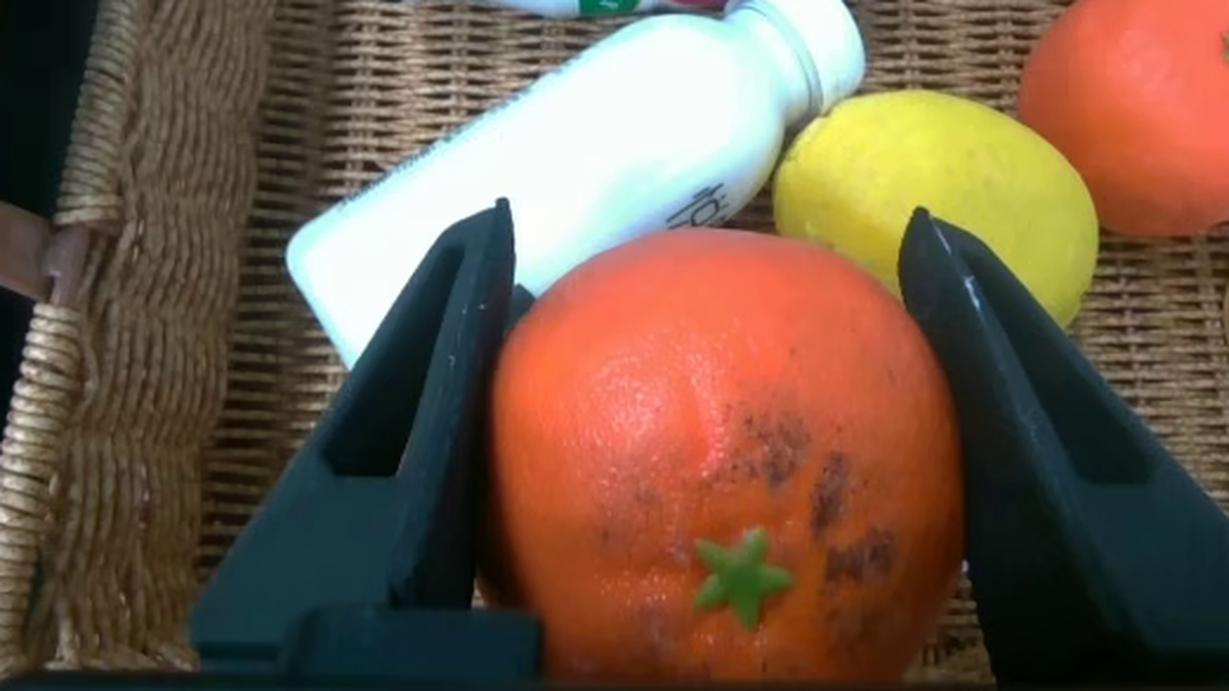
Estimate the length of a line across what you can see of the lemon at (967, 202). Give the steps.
Real size ~ 7.5 cm
Edge pixels: (780, 167), (1096, 226)
Size in the image = sqrt((1096 - 780)**2 + (226 - 167)**2) = 321 px
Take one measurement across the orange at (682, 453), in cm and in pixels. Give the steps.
Real size ~ 6.0 cm
Edge pixels: (491, 453), (958, 453)
Size in the image = 958 - 491 = 467 px
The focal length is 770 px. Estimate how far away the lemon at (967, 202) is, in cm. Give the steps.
Distance from the camera = focal length * real size / size in the image = 770 * 7.5 / 321 = 18.0 cm
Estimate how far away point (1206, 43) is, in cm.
18.7
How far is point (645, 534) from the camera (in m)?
0.08
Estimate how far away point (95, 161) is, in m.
0.16
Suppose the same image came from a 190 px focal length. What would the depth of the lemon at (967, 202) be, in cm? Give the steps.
Distance from the camera = focal length * real size / size in the image = 190 * 7.5 / 321 = 4.4 cm
